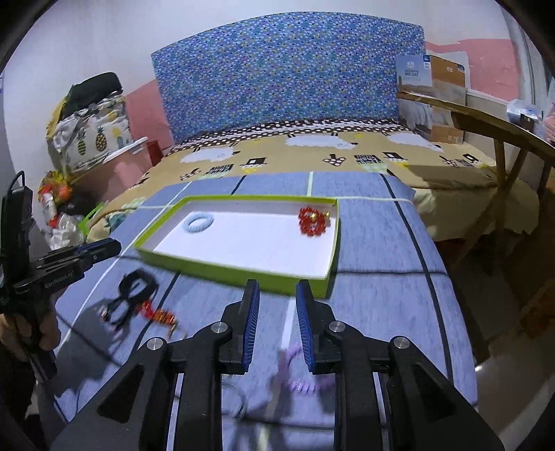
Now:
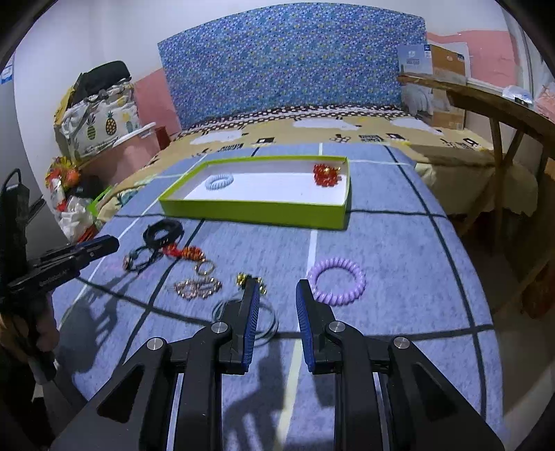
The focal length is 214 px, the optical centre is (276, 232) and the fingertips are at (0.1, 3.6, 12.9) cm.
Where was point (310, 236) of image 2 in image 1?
[287, 306]
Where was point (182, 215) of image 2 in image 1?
[158, 264]
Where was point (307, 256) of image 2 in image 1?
[282, 333]
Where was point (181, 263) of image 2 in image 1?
[154, 327]
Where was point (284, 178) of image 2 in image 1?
[267, 222]
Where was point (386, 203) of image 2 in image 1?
[378, 258]
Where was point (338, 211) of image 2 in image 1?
[320, 283]
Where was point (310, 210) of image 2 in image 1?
[289, 280]
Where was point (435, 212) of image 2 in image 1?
[434, 268]
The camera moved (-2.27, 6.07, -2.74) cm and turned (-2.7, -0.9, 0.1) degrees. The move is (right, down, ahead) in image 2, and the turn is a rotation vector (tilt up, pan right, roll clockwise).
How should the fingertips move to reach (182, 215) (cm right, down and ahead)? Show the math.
Same point in image 1: (158, 264)
Lens distortion: too large to triangulate
Depth by eye ≈ 30.4 cm
Right of the camera ≈ -14.2 cm
Down from the camera ≈ -2.6 cm
Offset = (right, down, depth) - fingertips = (-14.2, -2.6, 30.4) - (0.1, 3.6, 12.9) = (-14.3, -6.2, 17.5) cm
Would closing now pinch that exact spot? no
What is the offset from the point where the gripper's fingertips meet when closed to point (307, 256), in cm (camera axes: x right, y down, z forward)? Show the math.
Same point in image 1: (282, 333)
Lens distortion: too large to triangulate
Depth by eye ≈ 21.4 cm
Right of the camera = (x - centre x) · depth / focal length = (307 - 276) · 21.4 / 214 = 3.1 cm
Down from the camera = (y - centre y) · depth / focal length = (256 - 232) · 21.4 / 214 = 2.4 cm
Offset = (right, down, depth) - fingertips = (3.1, 2.4, 21.4) - (0.1, 3.6, 12.9) = (3.0, -1.2, 8.5) cm
Would closing now pinch that exact spot? no
